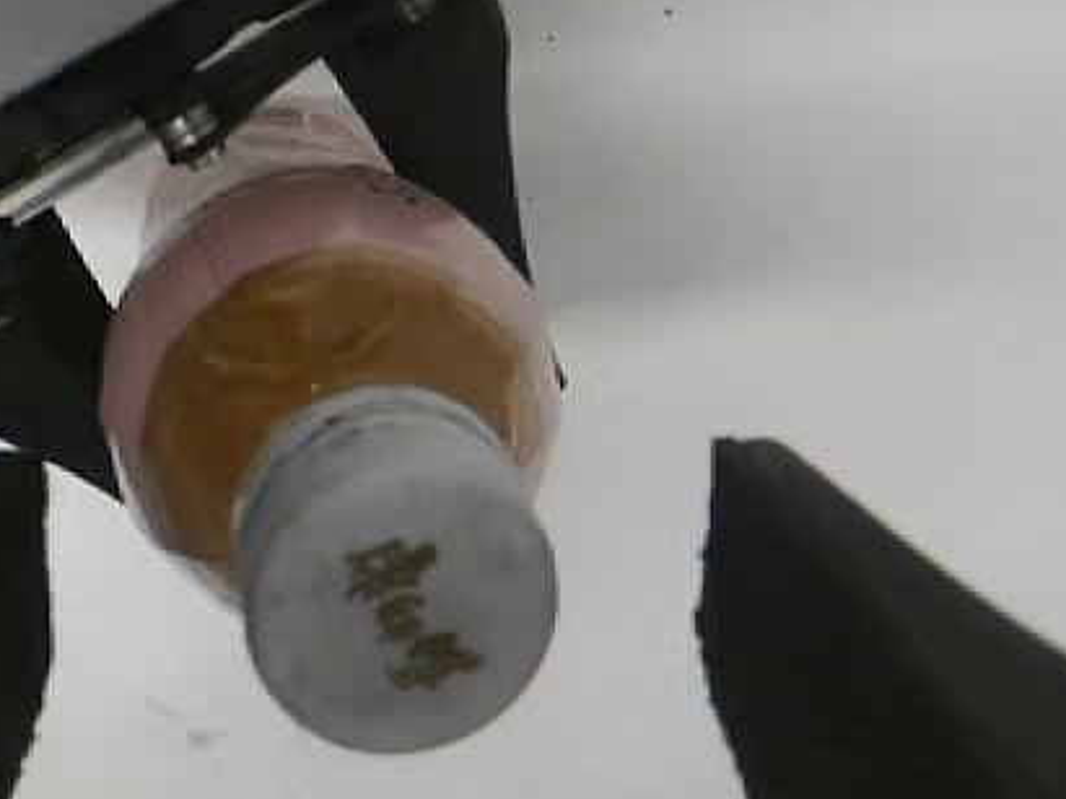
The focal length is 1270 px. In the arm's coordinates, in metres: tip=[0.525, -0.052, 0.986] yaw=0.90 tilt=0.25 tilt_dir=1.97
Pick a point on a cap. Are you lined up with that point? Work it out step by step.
Cap: pixel (398, 569)
Going straight down, the gripper lands at: (388, 541)
Offset right in the image ~ 0.000 m
Offset up in the image ~ 0.001 m
Image right, in the arm's axes = (cos(yaw), sin(yaw)) = (cos(0.90), sin(0.90)) = (0.622, 0.783)
Image up, in the arm's axes = (-sin(yaw), cos(yaw)) = (-0.783, 0.622)
Move = offset right * image right + offset up * image up = 0.000 * (0.622, 0.783) + 0.001 * (-0.783, 0.622) = (-0.001, 0.001) m
Goal = tip + move = (0.525, -0.052) + (-0.001, 0.001) = (0.524, -0.051) m
Distance to move = sqrt((-0.001)**2 + 0.001**2) = 0.001 m
Lined up (within 0.02 m)? 0.001 < 0.02, so yes
